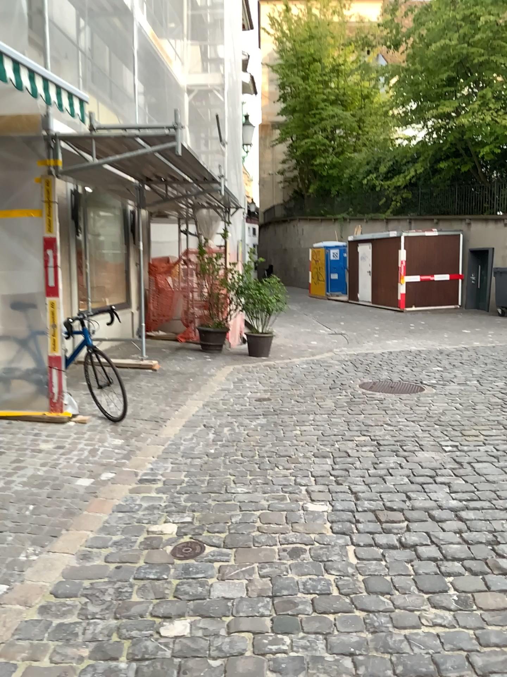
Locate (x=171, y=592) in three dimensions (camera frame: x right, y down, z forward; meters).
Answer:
(-0.36, 1.12, 2.46)

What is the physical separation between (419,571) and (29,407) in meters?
3.62

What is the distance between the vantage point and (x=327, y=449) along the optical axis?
14.0ft

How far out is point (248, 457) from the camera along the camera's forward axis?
4105 mm

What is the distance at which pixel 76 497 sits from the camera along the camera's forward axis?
339 centimetres

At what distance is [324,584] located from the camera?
2514 millimetres

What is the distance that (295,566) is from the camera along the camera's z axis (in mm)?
2670

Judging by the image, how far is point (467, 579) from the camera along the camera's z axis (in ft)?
8.28

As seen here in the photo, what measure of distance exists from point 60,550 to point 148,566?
0.48 m

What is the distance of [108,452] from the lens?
4.15 metres

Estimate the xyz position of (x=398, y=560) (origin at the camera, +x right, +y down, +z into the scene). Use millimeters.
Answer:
(690, 1072, 2697)

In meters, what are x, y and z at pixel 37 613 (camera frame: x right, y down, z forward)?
(-0.90, 1.15, 2.33)

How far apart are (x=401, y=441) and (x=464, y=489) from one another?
3.20 feet

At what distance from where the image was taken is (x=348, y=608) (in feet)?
7.68

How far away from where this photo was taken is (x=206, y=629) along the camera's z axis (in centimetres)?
223
